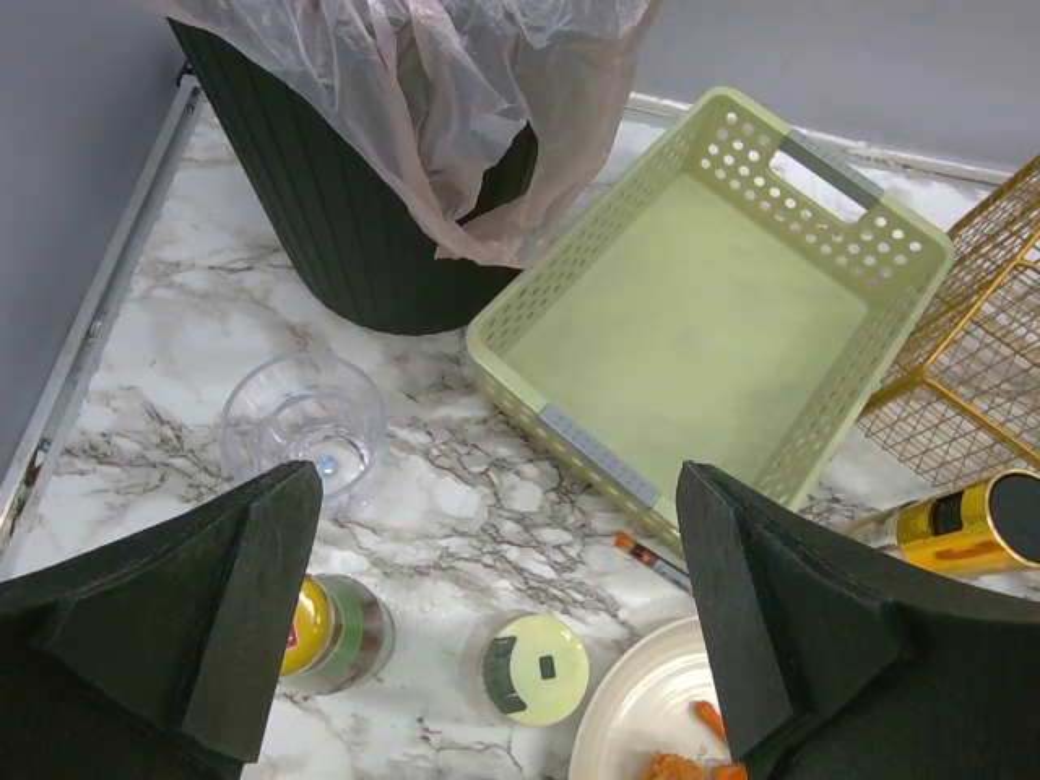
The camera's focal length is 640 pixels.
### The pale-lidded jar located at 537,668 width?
Approximately 4.8 centimetres

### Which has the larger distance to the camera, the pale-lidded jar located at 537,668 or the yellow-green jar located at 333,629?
The pale-lidded jar

